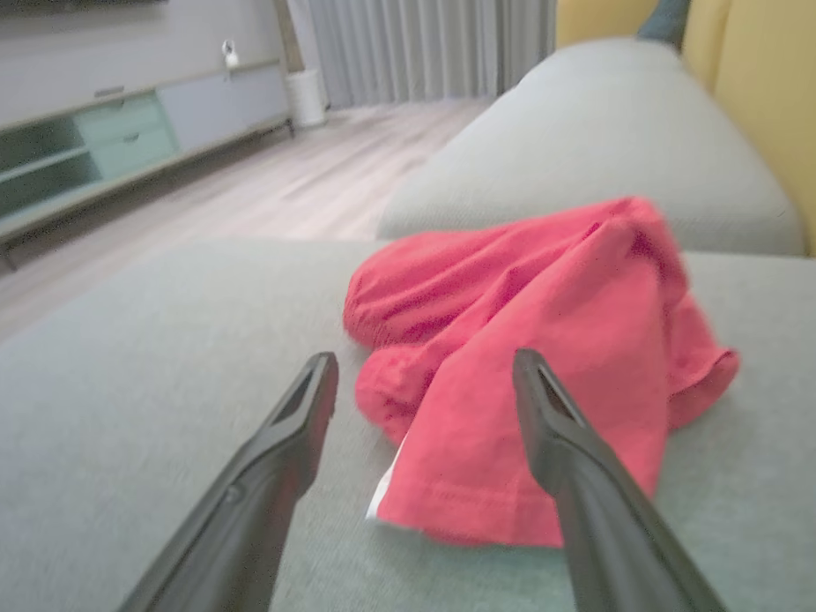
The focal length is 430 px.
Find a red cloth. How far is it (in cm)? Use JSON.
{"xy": [561, 284], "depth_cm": 17.8}
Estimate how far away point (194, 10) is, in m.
2.59
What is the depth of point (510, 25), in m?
3.17
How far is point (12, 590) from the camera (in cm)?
20.2
